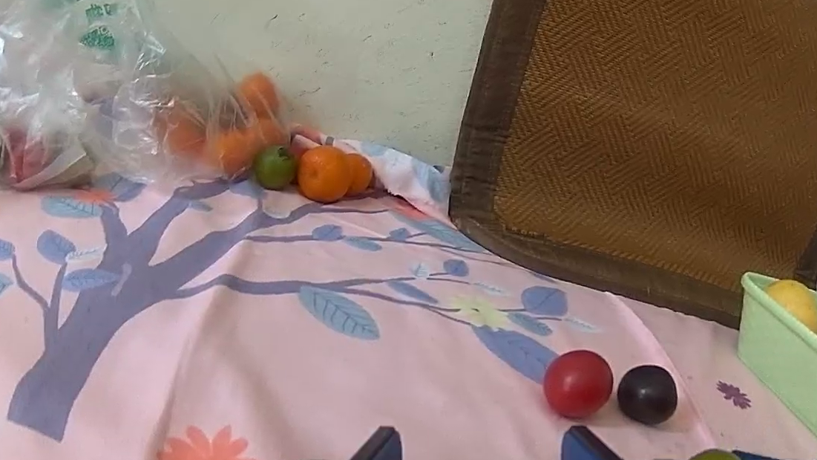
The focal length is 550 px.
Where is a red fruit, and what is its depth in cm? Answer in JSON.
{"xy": [577, 381], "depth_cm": 22.1}
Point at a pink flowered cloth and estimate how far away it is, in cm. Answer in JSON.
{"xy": [78, 348], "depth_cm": 15.5}
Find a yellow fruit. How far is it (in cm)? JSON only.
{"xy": [787, 293], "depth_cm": 33.9}
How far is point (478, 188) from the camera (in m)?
0.428
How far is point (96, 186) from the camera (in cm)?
25.0
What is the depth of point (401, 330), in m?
0.245
